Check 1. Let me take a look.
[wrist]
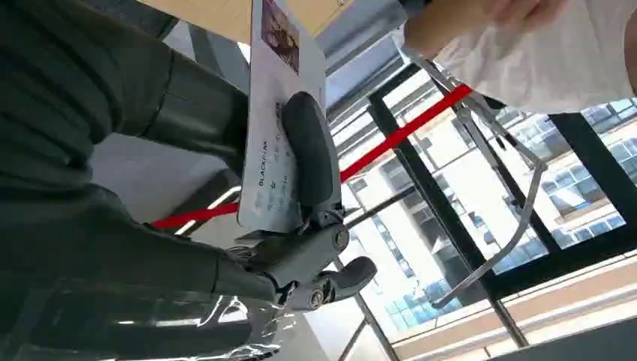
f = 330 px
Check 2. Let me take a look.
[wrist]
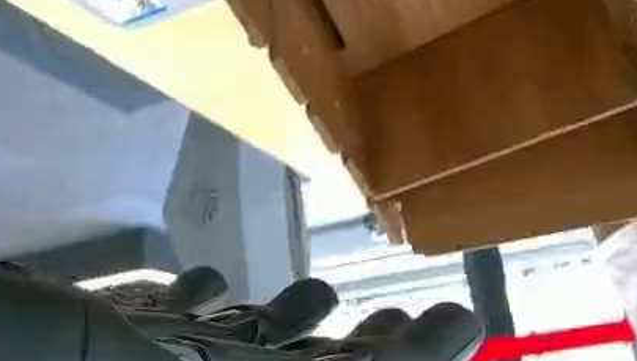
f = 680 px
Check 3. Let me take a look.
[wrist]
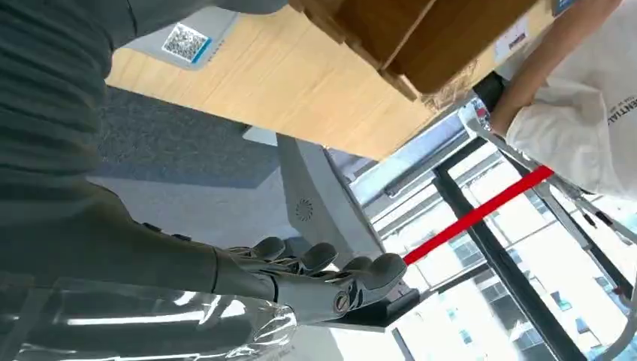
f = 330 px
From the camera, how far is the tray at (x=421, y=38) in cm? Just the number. 18
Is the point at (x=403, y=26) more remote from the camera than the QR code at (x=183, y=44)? No
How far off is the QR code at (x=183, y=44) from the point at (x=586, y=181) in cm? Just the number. 79
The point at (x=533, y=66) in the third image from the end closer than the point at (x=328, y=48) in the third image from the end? Yes
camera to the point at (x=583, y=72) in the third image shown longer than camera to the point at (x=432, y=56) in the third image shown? Yes
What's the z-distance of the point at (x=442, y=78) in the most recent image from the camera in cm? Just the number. 18
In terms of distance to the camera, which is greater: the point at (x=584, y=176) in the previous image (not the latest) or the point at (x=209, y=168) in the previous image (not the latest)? point at (x=209, y=168) in the previous image (not the latest)
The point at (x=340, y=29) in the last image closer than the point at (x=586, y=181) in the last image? Yes
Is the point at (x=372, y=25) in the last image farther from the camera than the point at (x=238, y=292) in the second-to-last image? No
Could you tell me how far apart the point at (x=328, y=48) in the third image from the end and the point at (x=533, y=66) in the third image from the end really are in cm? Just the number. 156
